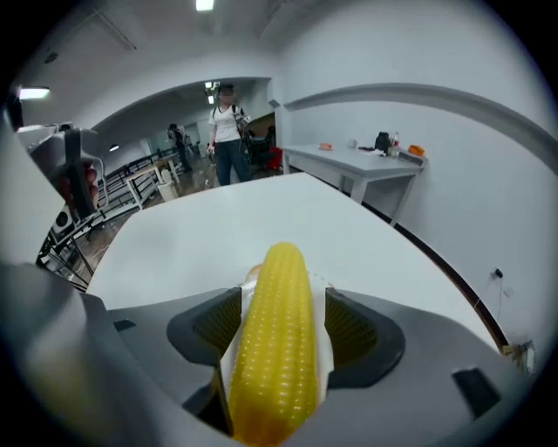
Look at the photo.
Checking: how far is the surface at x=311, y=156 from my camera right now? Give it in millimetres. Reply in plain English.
845 millimetres from the camera.
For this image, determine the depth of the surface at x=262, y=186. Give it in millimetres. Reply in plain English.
Its depth is about 391 millimetres.
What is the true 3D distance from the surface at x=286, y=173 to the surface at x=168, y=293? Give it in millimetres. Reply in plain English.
I get 1383 millimetres.
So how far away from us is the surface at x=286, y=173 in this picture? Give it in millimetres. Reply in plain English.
Estimated at 1352 millimetres.
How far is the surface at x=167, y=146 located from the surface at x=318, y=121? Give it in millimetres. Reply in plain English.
Around 4913 millimetres.
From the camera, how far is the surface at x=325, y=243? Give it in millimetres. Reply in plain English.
The surface at x=325, y=243 sits about 206 millimetres away.
